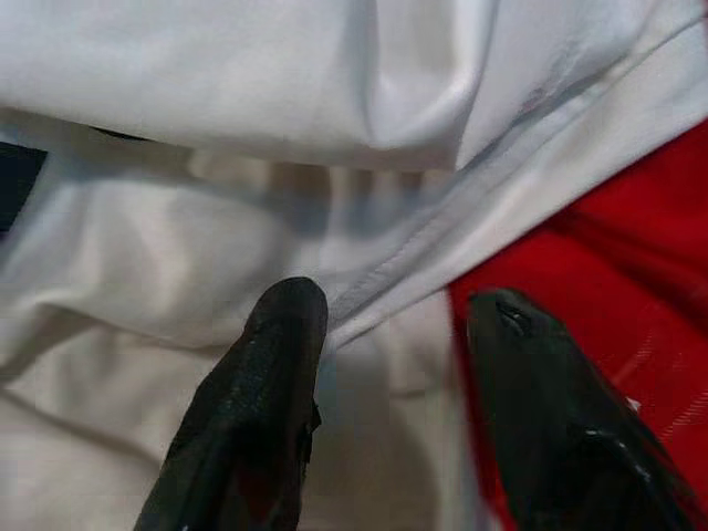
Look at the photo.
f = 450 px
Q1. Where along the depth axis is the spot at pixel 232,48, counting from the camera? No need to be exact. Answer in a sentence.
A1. From where the picture was taken, the spot at pixel 232,48 is about 7 cm away.

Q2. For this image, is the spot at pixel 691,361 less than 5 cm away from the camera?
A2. no

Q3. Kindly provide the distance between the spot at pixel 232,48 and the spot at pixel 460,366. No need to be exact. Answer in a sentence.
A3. As the crow flies, the spot at pixel 232,48 to the spot at pixel 460,366 is 10 cm.

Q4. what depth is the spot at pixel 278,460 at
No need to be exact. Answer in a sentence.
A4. From the viewpoint of this photo, the spot at pixel 278,460 is 6 cm away.

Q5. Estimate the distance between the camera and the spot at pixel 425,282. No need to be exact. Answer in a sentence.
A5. The camera is separated from the spot at pixel 425,282 by 13 cm.

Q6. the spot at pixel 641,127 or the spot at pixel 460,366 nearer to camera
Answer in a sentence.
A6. Of the spot at pixel 641,127 and the spot at pixel 460,366, the camera is closer to the spot at pixel 641,127.

